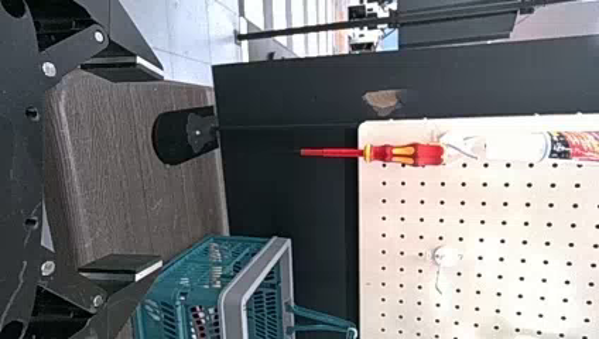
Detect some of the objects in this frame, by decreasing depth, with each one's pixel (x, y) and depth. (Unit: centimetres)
1. white pegboard hook: [444, 256]; 47.9 cm
2. white pegboard: [465, 249]; 47.4 cm
3. red screwdriver: [414, 154]; 37.7 cm

